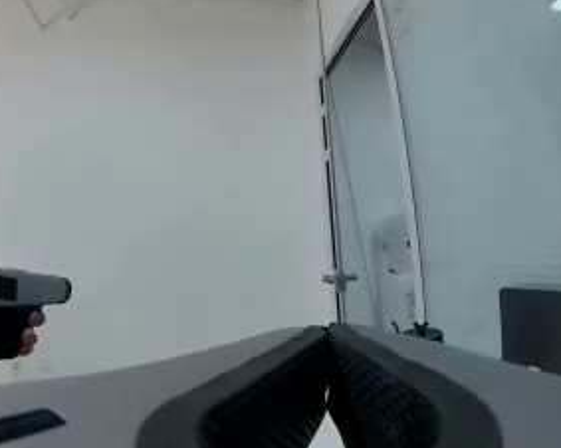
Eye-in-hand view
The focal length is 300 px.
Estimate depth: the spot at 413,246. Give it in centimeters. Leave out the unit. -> 111.3
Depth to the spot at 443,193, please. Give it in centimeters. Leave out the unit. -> 93.6
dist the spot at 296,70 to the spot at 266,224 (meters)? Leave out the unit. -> 1.303
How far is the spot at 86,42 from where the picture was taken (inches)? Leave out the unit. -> 78.5
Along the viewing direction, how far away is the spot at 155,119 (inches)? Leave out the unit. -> 81.9
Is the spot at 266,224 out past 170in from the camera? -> no
